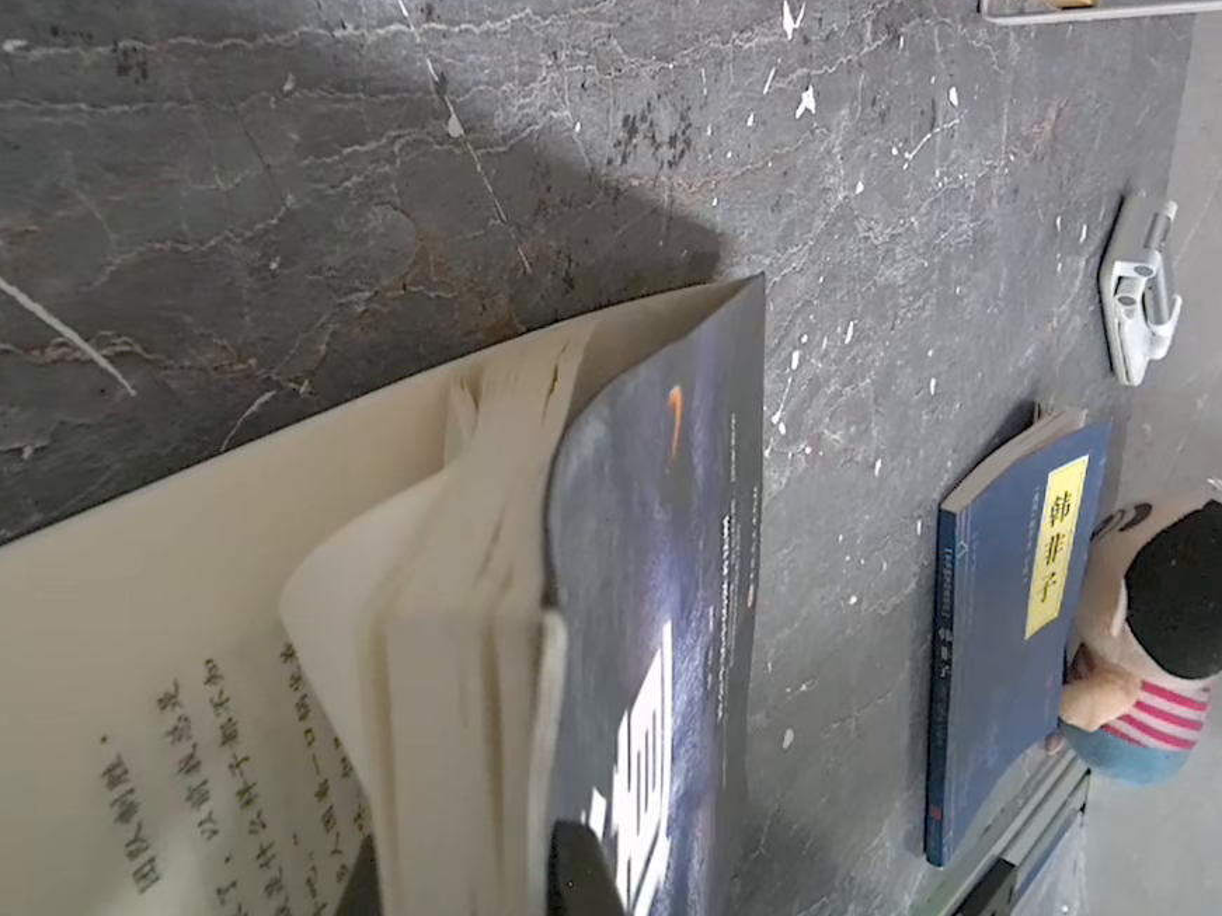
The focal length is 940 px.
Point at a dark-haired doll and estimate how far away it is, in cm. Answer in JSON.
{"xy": [1189, 571], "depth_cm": 52.8}
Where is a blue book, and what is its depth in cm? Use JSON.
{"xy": [1020, 514], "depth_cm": 44.5}
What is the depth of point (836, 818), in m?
0.378
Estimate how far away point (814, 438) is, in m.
0.311
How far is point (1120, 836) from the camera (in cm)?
71.9
